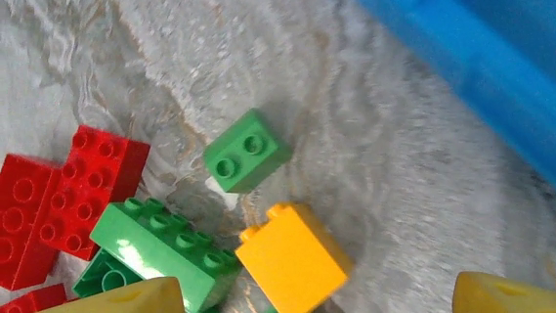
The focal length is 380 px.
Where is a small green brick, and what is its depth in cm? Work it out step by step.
Location: (243, 151)
Opposite edges: (215, 179), (274, 131)
Span in the image = sqrt((274 - 215)**2 + (179 - 131)**2) = 76 px
Real span ~ 3.4 cm
Depth = focal length * real span / span in the image = 380 * 3.4 / 76 = 17.0 cm
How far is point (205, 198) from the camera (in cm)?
20.0
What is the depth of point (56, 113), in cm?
22.4
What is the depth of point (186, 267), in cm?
16.4
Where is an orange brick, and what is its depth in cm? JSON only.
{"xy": [292, 262], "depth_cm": 15.7}
